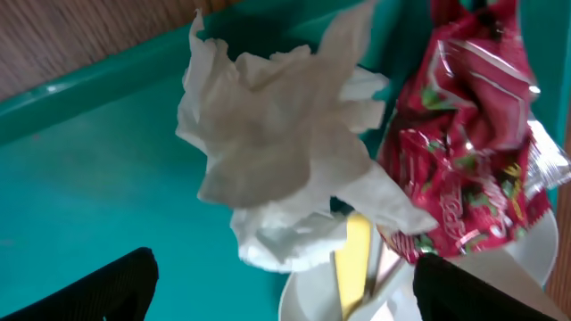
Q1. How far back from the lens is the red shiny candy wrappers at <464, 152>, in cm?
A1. 12 cm.

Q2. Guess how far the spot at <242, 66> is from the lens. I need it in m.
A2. 0.10 m.

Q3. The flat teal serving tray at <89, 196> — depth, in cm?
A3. 15 cm.

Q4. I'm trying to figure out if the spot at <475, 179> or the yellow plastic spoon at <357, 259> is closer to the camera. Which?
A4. The spot at <475, 179>.

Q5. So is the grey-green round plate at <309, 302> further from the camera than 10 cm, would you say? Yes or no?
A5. Yes.

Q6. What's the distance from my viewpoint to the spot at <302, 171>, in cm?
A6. 9 cm.

